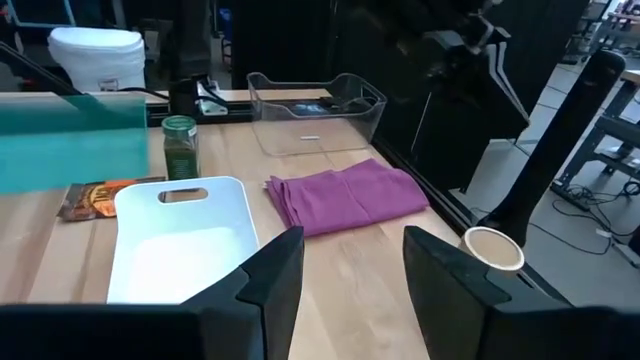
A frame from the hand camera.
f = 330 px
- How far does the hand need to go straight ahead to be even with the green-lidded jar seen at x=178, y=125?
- 34.6 cm
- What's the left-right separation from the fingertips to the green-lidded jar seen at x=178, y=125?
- Left 20.7 cm
